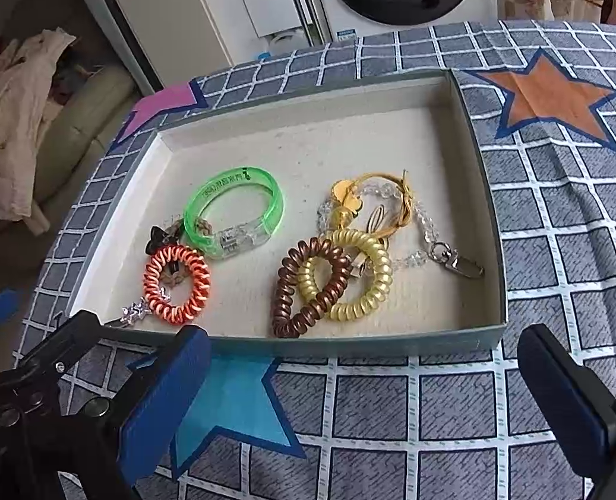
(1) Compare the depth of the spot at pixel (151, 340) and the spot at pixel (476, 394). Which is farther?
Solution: It would be the spot at pixel (151, 340).
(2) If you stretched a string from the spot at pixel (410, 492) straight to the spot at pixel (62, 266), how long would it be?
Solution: ~385 mm
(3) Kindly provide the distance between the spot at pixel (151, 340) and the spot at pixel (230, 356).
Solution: 53 mm or so.
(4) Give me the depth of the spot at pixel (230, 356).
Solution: The depth is 211 mm.
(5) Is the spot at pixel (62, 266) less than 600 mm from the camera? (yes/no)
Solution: yes
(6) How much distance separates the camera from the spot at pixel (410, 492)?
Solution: 140 mm.
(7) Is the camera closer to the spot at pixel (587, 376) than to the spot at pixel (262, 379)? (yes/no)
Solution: yes
